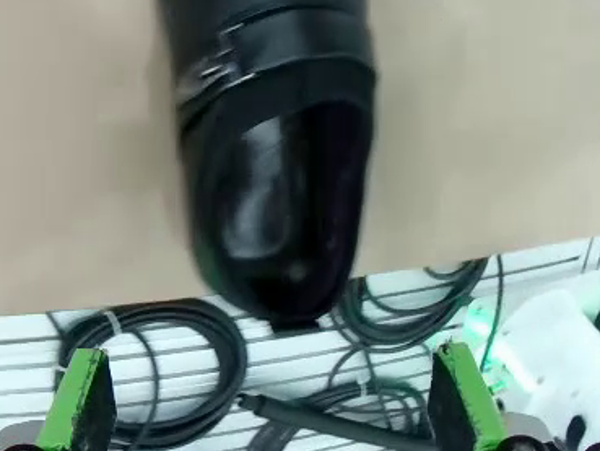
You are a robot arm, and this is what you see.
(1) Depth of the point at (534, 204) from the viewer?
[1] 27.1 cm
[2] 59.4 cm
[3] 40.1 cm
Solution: [3]
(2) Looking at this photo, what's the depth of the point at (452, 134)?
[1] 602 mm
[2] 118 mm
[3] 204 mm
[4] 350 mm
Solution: [4]
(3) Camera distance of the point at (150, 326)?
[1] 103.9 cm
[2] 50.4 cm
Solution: [2]
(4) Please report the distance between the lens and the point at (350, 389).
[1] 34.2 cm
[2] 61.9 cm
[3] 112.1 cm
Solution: [2]
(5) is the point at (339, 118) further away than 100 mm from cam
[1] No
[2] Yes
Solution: [2]
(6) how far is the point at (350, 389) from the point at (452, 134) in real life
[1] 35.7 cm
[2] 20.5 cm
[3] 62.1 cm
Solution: [1]
